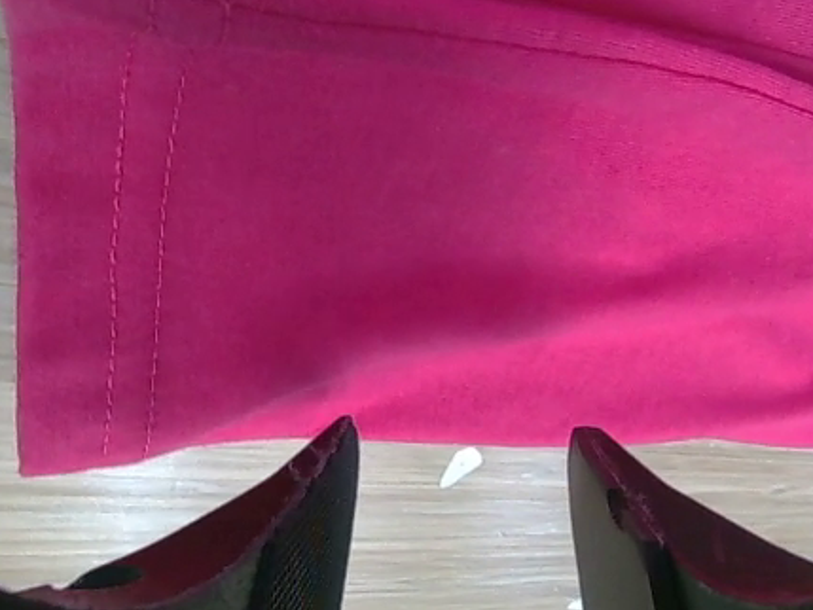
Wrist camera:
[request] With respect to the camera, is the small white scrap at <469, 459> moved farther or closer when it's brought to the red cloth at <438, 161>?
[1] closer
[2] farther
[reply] 1
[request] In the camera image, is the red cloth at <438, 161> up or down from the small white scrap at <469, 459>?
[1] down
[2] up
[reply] 2
